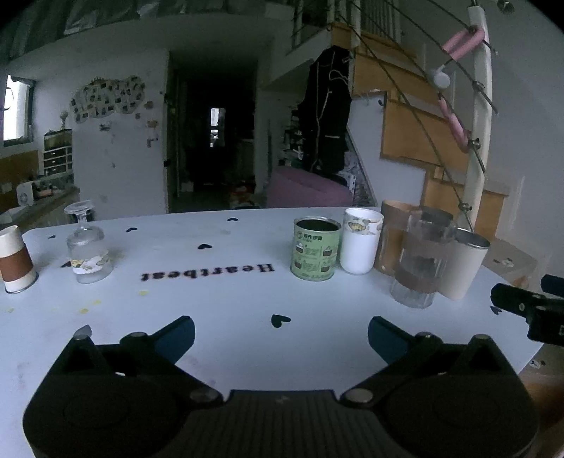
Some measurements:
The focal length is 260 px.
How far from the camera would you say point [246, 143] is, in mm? 3357 mm
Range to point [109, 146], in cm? 210.4 cm
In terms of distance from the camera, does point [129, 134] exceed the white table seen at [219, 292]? yes
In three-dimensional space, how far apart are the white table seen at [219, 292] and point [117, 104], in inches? 108.8 in
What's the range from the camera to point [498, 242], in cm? 78.6 cm
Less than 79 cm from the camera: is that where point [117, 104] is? no
